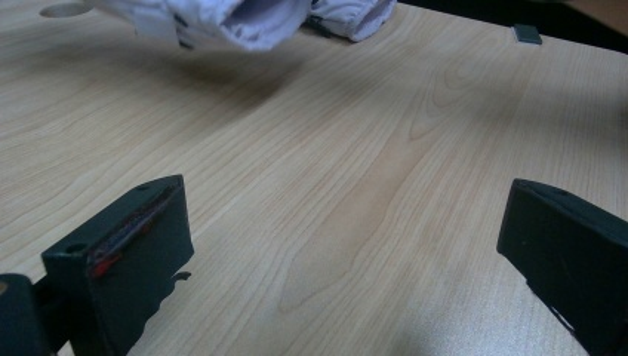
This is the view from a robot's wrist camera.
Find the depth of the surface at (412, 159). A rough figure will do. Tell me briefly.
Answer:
It's roughly 19 centimetres from the lens.
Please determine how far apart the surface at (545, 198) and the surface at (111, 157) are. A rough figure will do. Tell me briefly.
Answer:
About 20 centimetres, straight-line.
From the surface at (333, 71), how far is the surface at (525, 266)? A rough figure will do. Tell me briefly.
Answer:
I get 21 centimetres.
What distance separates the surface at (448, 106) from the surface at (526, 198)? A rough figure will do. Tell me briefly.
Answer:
Roughly 16 centimetres.
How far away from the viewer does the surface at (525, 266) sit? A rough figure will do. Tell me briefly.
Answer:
8 centimetres or so.
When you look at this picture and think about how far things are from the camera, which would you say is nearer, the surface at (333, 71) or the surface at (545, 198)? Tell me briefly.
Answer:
The surface at (545, 198), I think.
